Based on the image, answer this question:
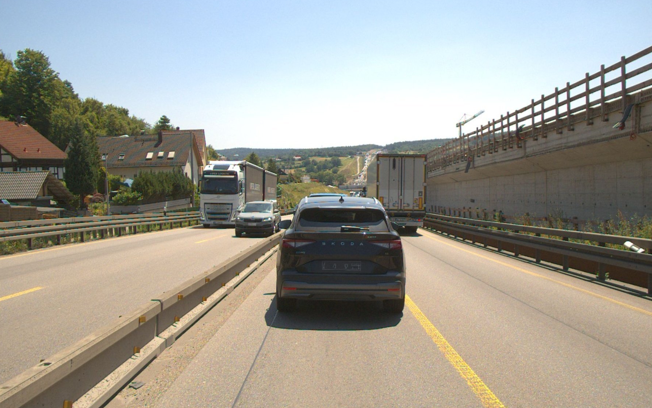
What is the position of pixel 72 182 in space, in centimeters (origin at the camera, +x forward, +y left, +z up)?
(5473, 2347, 186)

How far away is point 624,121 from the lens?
56.5 feet

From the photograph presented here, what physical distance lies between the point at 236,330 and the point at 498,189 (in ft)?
99.7

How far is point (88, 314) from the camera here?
8.32 m

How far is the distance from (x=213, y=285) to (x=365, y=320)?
2.59 meters

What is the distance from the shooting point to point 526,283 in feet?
38.2

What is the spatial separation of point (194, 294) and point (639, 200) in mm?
16485

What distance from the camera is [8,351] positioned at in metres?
6.16

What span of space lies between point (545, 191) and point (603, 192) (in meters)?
5.87

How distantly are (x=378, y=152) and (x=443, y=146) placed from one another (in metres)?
17.8

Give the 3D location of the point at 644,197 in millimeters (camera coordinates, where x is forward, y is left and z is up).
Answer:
(18823, -10214, 188)

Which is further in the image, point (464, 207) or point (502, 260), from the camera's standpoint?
point (464, 207)

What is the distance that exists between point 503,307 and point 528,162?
67.3 ft

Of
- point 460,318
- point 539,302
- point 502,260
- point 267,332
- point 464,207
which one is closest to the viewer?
point 267,332

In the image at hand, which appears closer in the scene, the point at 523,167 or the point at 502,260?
the point at 502,260

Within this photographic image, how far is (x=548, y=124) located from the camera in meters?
24.2

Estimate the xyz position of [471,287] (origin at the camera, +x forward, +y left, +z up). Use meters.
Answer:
(10.93, -2.71, -1.48)

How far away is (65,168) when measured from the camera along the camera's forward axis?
66.8 metres

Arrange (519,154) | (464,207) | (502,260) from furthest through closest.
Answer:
(464,207) → (519,154) → (502,260)

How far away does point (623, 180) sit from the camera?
20.1 meters

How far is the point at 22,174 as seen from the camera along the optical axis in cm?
5153

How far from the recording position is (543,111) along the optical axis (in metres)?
24.3

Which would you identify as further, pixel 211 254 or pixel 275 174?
pixel 275 174
